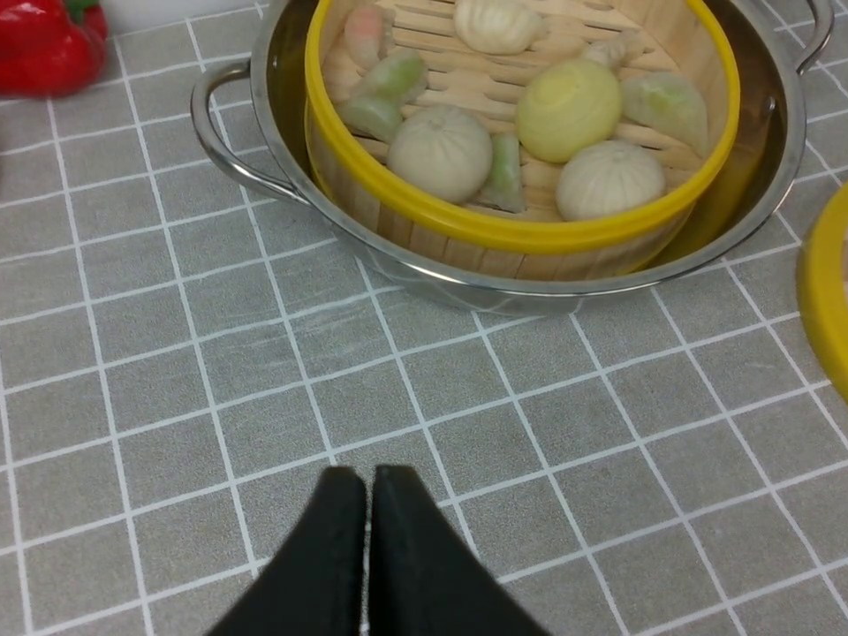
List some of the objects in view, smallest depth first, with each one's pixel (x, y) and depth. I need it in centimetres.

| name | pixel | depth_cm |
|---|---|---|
| metal pot | [770, 141] | 39.9 |
| pale green dumpling | [503, 189] | 40.0 |
| pale green dumpling | [375, 117] | 40.7 |
| pale green dumpling | [667, 103] | 41.5 |
| pale green dumpling | [401, 77] | 43.0 |
| pink dumpling | [368, 27] | 44.0 |
| yellow bamboo steamer basket | [684, 37] | 44.1 |

